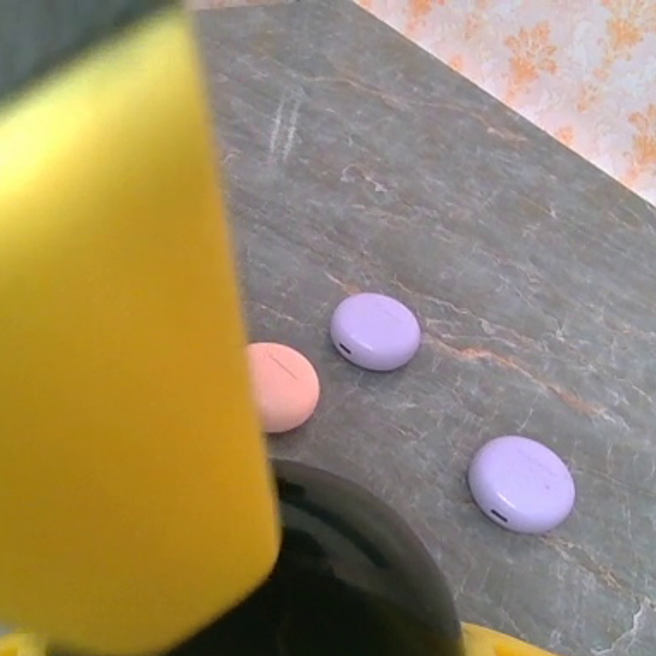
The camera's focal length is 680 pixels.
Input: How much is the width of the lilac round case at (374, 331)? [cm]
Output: 4.8 cm.
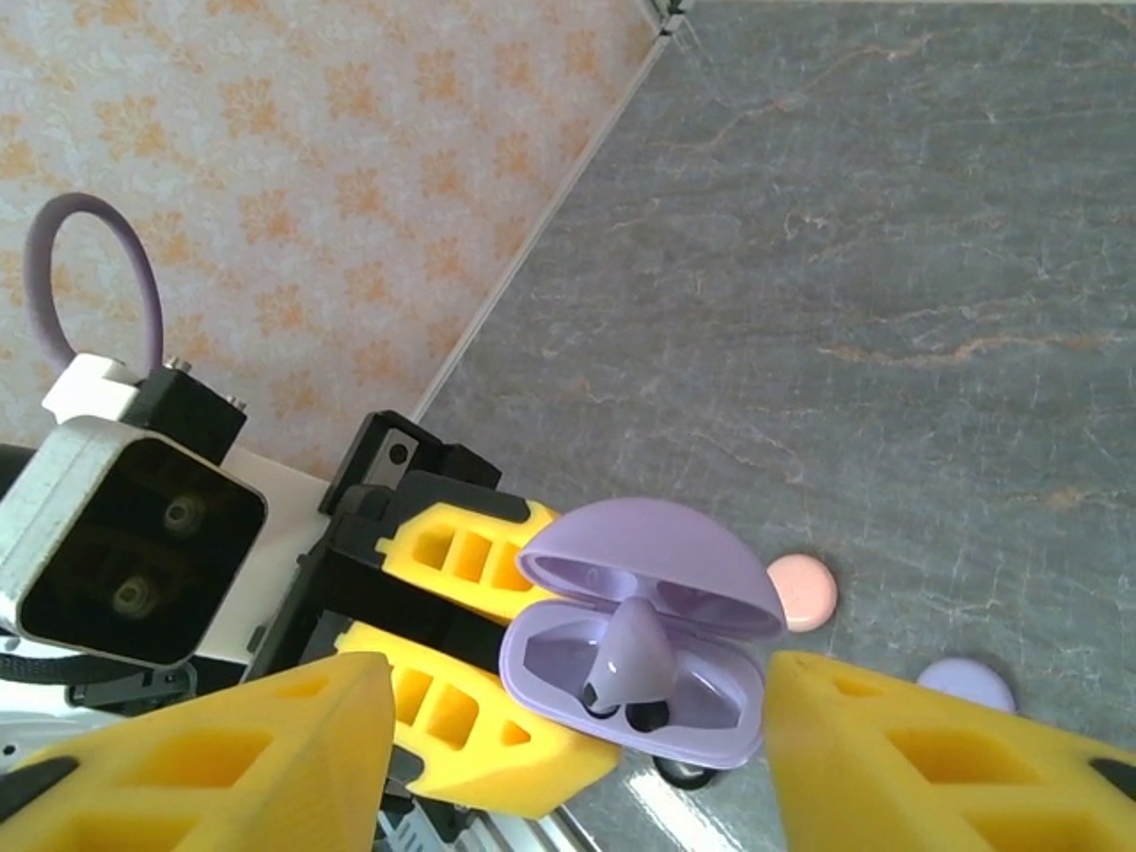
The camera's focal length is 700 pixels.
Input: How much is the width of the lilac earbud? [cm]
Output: 1.5 cm.
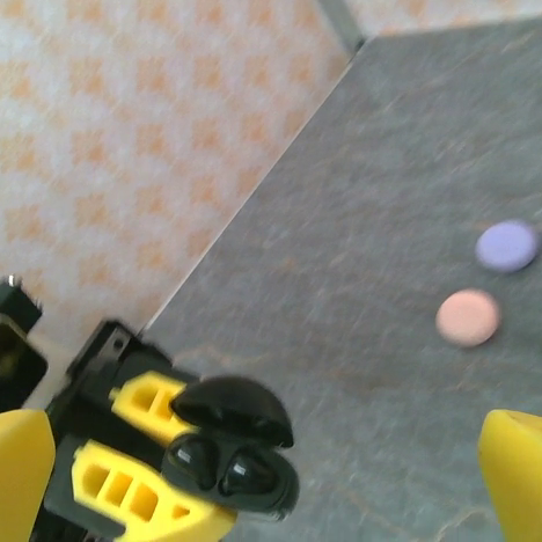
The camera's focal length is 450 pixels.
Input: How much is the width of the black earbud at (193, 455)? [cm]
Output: 1.7 cm.
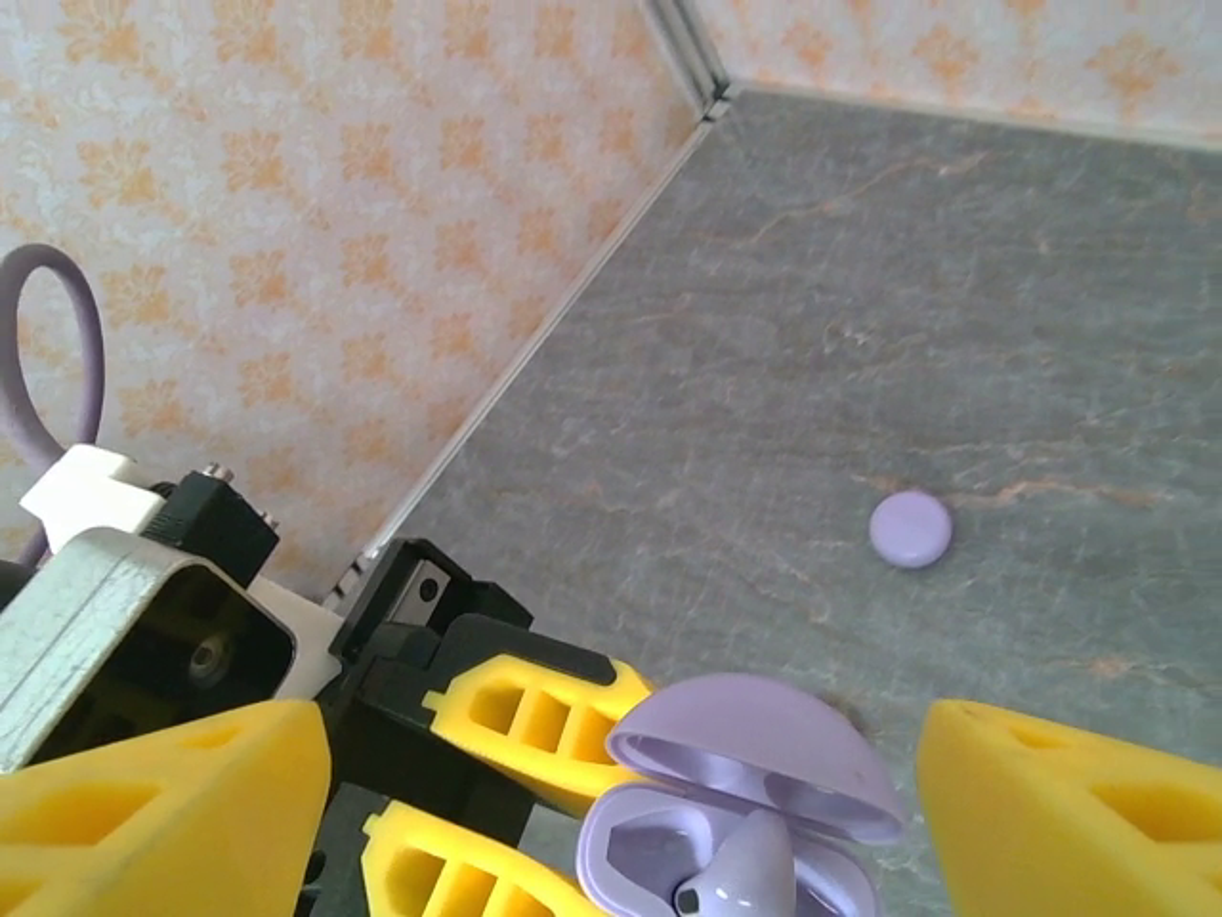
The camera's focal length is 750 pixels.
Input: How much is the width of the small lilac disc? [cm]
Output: 4.8 cm.
